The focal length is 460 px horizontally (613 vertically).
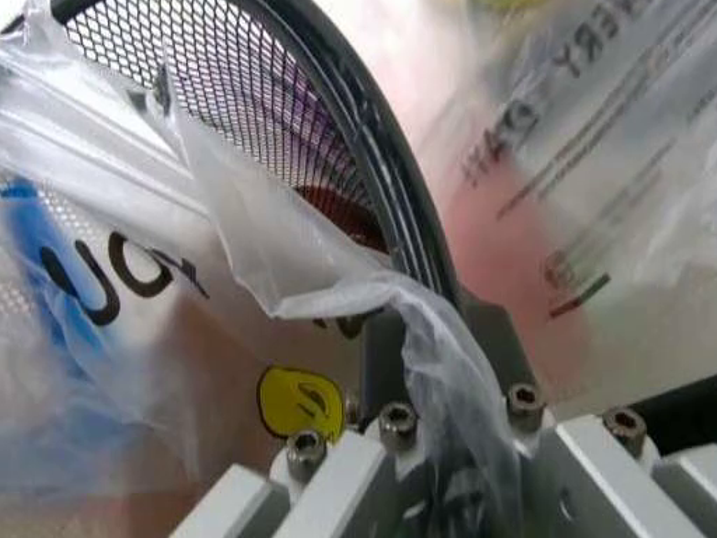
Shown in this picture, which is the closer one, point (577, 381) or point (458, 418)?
point (458, 418)

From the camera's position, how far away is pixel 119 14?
14.5cm

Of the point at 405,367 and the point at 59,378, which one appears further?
the point at 59,378

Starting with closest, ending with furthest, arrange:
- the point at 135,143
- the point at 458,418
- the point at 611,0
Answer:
the point at 458,418
the point at 135,143
the point at 611,0

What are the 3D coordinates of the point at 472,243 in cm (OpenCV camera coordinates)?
(7.2, -1.2, 28.5)

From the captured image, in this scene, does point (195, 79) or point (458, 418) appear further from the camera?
point (195, 79)

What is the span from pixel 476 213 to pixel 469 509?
201mm

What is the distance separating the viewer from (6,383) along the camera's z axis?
182 millimetres

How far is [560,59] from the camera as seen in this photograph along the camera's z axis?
235mm

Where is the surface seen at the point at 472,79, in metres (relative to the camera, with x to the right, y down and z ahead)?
(0.064, -0.080, 0.256)

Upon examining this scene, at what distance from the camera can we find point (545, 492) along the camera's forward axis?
8.4cm

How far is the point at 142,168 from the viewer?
0.498 ft

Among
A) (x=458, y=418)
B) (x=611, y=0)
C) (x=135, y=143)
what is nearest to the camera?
(x=458, y=418)

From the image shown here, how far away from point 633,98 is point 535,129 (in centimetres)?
5.1

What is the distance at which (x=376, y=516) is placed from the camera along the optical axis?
3.02 inches

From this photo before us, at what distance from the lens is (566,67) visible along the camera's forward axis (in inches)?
9.24

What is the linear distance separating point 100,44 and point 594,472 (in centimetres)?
16.4

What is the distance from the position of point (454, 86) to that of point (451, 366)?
19.7 cm

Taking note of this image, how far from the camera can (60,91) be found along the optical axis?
14.6 cm

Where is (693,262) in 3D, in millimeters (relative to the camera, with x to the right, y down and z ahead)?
(181, -3, 237)

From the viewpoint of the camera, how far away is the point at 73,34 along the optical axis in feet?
0.50

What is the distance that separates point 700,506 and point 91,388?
209mm

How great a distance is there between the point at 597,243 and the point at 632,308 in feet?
0.11
